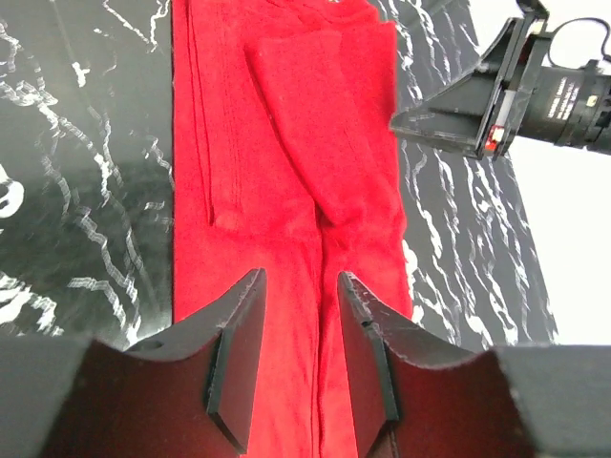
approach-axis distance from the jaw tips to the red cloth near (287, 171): 170 mm.
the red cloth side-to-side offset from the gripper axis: 16 mm to the left.
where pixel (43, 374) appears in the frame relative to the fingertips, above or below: Below.
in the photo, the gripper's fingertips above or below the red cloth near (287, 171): Below.
